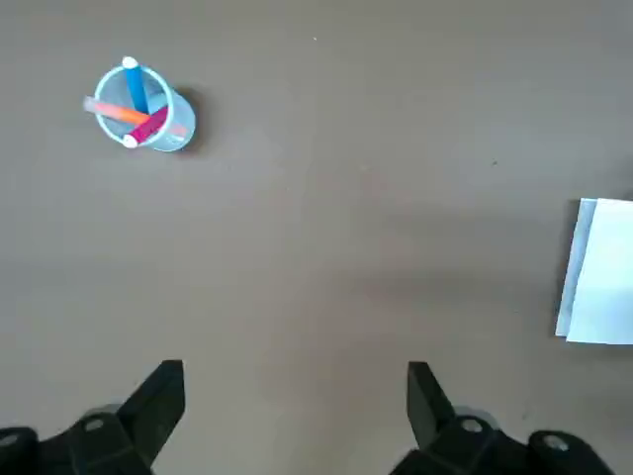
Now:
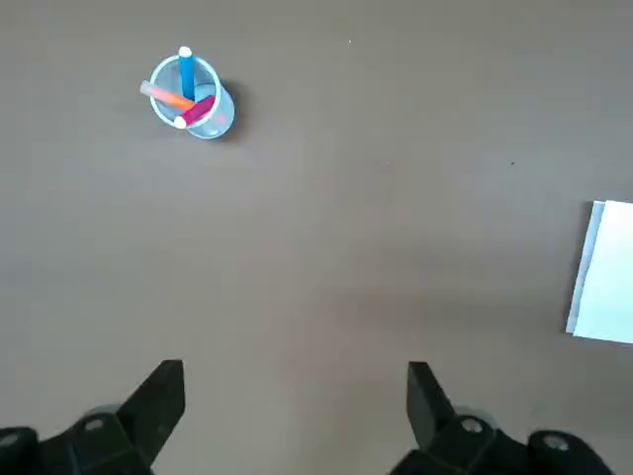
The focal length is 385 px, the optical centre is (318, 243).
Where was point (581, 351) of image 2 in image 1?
[571, 354]
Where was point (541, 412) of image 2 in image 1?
[533, 417]
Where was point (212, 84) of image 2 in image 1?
[164, 95]
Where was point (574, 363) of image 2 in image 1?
[565, 366]
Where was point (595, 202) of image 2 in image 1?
[583, 200]
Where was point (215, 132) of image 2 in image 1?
[175, 143]
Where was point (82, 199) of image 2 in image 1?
[37, 223]
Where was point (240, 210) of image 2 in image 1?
[208, 226]
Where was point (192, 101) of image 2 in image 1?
[145, 114]
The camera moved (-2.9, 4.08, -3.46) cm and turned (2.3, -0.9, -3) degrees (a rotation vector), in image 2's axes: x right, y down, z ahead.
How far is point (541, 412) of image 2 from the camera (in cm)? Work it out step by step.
Match in image 1: (533, 417)
Lens distortion: small
Corrected for the turn = (533, 417) rotated by (-2.3, 0.9, 3) degrees = (535, 449)
Disparity in y = 449 − 412 = 37 px
Pixels from centre = 449 − 243 = 206 px
Depth = (focal length × move down − pixels from centre × move ahead) / disparity = (385 × 4.08 − 206 × (-3.46)) / 37 = (1570.8 − (-712.76)) / 37 = 2283.56 / 37 = 61.7 cm
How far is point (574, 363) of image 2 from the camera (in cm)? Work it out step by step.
Match in image 1: (565, 366)
Lens distortion: small
Corrected for the turn = (565, 366) rotated by (-2.3, 0.9, 3) degrees = (570, 398)
Disparity in y = 398 − 363 = 35 px
Pixels from centre = 398 − 243 = 155 px
Depth = (focal length × move down − pixels from centre × move ahead) / disparity = (385 × 4.08 − 155 × (-3.46)) / 35 = (1570.8 − (-536.3)) / 35 = 2107.1 / 35 = 60.2 cm
